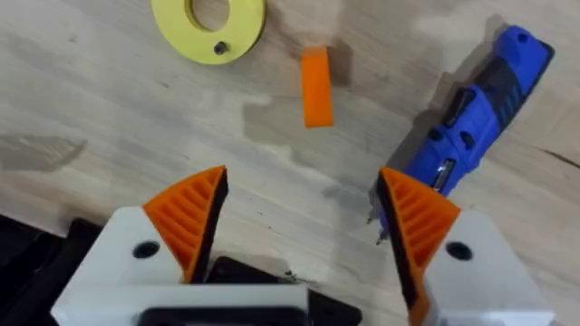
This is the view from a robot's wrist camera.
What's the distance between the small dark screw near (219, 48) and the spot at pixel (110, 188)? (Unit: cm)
21.3 cm
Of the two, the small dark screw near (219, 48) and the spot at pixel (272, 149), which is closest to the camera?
The small dark screw near (219, 48)
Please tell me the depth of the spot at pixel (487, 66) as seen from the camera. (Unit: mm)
268 mm
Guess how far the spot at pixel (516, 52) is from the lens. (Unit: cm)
25.1 cm
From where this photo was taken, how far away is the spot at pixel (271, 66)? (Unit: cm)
29.7 cm
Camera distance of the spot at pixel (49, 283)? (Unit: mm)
335 mm
